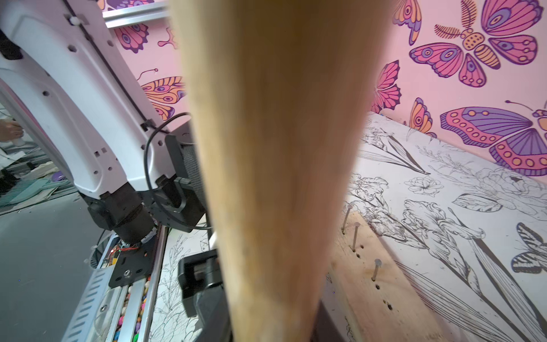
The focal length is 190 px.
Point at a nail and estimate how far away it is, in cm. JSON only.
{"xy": [377, 261], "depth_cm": 26.1}
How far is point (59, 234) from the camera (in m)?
0.48
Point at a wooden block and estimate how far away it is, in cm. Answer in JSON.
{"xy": [390, 315], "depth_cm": 21.5}
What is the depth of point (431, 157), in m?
0.46
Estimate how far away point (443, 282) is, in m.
0.26
